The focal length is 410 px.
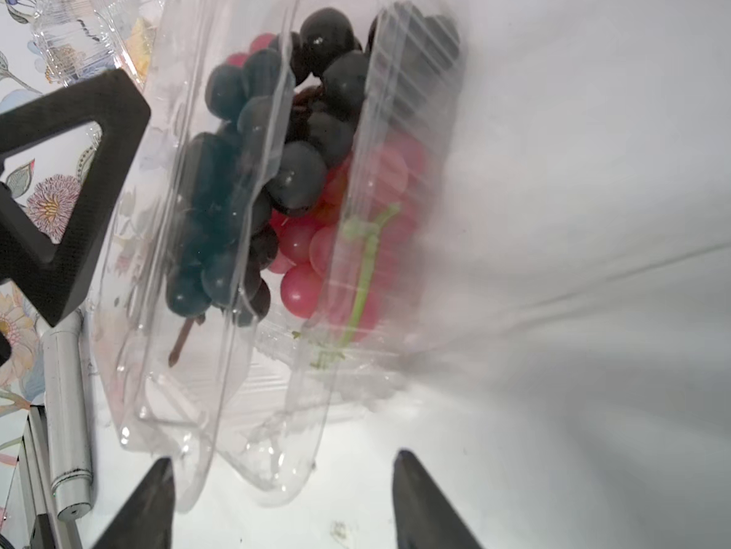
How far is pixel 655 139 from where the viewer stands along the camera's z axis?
0.381 feet

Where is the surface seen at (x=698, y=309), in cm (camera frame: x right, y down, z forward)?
(7.0, 0.7, 10.8)

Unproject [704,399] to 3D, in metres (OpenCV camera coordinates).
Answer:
(0.069, 0.024, 0.106)

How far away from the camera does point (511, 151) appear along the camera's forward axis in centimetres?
13.8

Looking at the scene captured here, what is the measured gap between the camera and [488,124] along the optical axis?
0.473ft

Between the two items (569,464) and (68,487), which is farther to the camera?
(68,487)

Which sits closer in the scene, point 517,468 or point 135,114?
point 135,114

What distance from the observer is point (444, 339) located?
0.144m

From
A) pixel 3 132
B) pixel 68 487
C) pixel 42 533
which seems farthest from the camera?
pixel 42 533

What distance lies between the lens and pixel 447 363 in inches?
5.62

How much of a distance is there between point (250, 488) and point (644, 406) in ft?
0.519

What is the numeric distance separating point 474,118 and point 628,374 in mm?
82

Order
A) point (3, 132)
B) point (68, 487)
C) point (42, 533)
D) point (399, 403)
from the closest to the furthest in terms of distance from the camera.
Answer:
point (3, 132) → point (399, 403) → point (68, 487) → point (42, 533)

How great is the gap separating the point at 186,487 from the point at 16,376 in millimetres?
522

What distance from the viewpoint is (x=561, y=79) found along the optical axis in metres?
0.132

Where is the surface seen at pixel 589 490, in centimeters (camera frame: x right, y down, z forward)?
(5.2, 4.8, 11.6)

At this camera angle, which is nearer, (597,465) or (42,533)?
(597,465)

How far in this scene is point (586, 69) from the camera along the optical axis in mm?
128

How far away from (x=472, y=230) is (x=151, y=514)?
115 mm

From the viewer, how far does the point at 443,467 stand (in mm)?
139

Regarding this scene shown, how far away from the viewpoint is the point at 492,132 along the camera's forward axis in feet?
0.467

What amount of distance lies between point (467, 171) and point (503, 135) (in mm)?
14

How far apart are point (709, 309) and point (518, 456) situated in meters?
0.054
